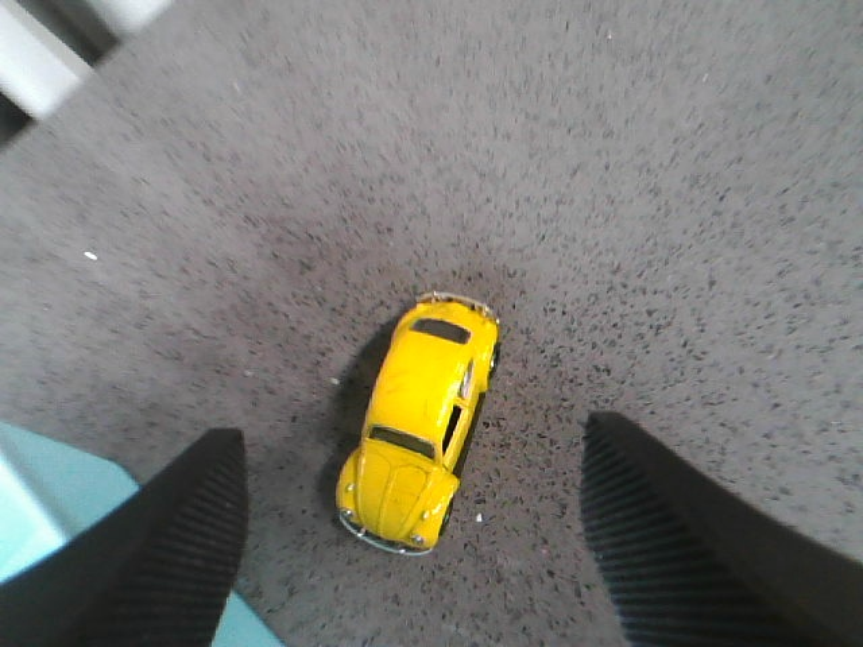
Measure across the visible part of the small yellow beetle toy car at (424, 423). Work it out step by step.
Physical size ≈ 4.5 cm
Opposite edges: (368, 405), (466, 437)
Size in the image = √((466 − 368)² + (437 − 405)²) = 103 px
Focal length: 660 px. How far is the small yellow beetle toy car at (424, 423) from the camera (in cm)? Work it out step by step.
Distance from the camera = focal length × physical size / size in the image = 660 × 4.5 / 103 = 28.8 cm
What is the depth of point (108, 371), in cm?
36.5
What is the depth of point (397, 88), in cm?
39.3
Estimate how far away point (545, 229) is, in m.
0.344
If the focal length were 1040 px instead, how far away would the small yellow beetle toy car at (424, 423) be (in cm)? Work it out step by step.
Distance from the camera = focal length × physical size / size in the image = 1040 × 4.5 / 103 = 45.4 cm
